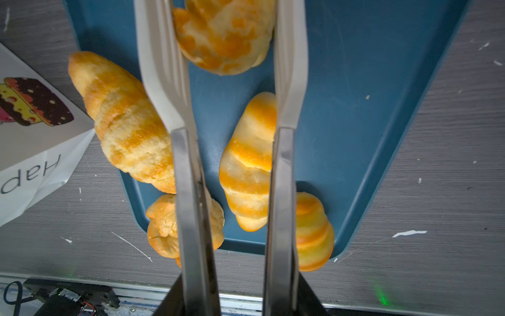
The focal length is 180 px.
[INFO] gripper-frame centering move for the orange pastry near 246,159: right 0.6 cm and up 2.4 cm
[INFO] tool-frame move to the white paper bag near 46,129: left 16.5 cm, up 4.1 cm and forward 8.7 cm
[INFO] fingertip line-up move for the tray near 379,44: right 10.2 cm and up 10.0 cm
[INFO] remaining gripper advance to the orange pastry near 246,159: 6.6 cm
